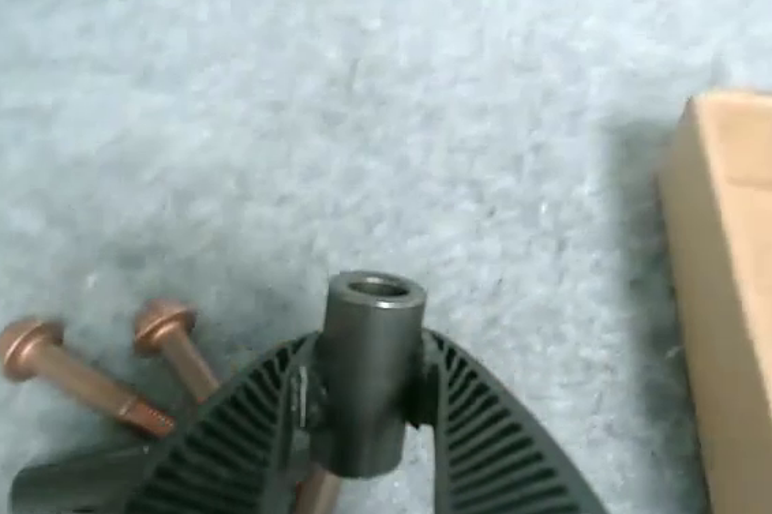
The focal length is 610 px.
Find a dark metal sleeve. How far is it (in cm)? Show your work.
Pixel: (370, 342)
Edge pixels: (347, 476), (381, 274)
Apparent size = √((381 - 347)² + (476 - 274)²) = 205 px
Real size ≈ 4.0 cm
Depth = focal length · real size / apparent size = 610 · 4.0 / 205 = 11.9 cm
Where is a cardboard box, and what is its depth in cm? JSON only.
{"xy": [752, 387], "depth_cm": 15.3}
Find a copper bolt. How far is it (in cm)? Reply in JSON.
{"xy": [30, 352], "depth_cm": 17.8}
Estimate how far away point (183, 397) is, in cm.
18.2
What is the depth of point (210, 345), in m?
0.193
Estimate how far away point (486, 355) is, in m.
0.195
